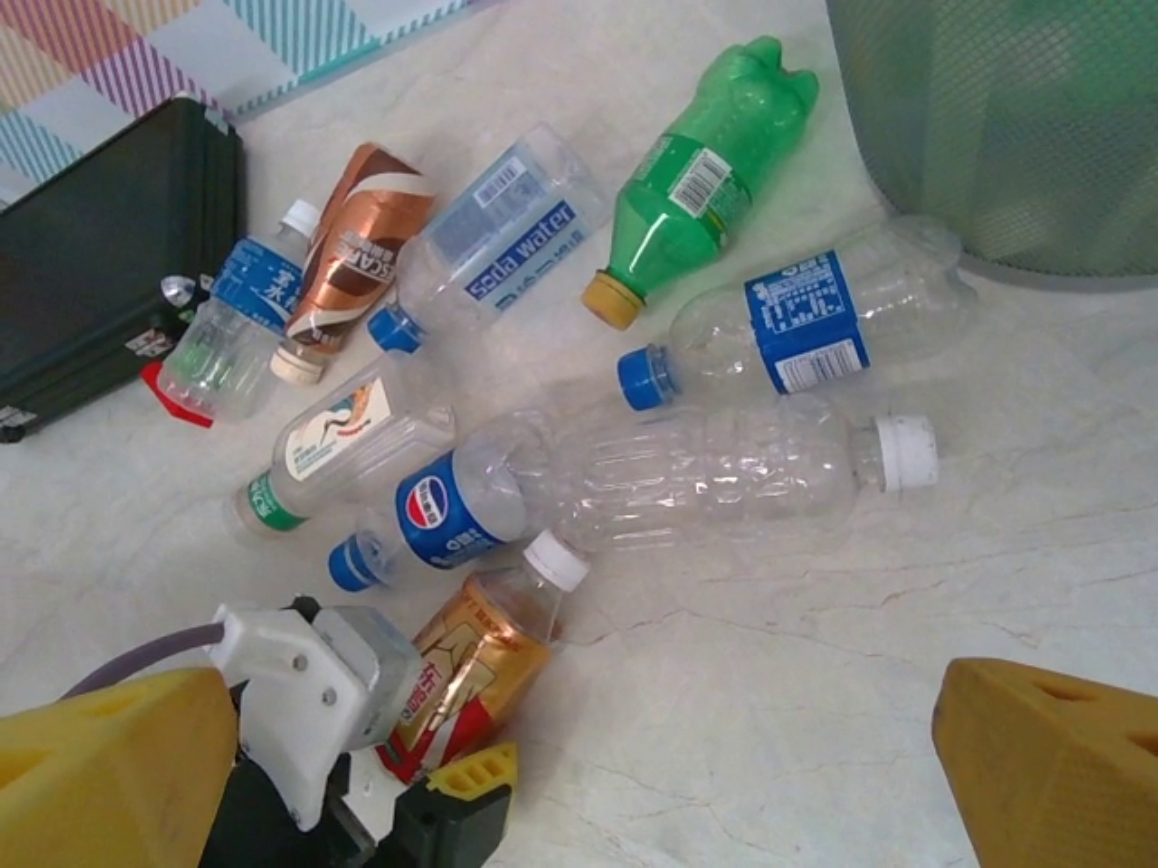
1. Nudging the bin located at (1014,125) so it sits further from the image's vertical centre line means moving it which way, left or right?
Right
2. Which side of the orange-labelled bottle located at (474,659) would I tap, left or right as seen in the image, to move it farther from the blue-capped bottle located at (797,326)?
Right
3. Drag the bin located at (1014,125) horizontally toward the nearest side edge of the frame. Which of its sides is at the front, left or right?
Right
